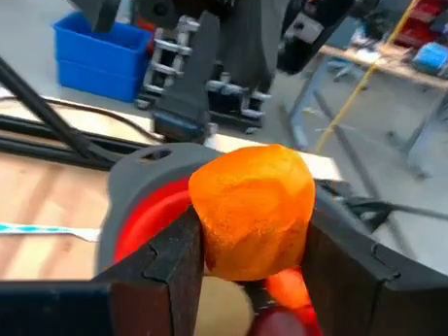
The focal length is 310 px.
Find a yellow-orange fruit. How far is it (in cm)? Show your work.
Pixel: (251, 188)
Edges: (242, 148), (272, 274)
Span in the image = √((272 − 242)² + (274 − 148)²) = 130 px
Real span ≈ 3.9 cm
Depth = focal length × real span / span in the image = 310 × 3.9 / 130 = 9.3 cm
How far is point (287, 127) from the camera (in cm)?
258.7
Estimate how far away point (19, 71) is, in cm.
211.7
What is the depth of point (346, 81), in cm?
401.8
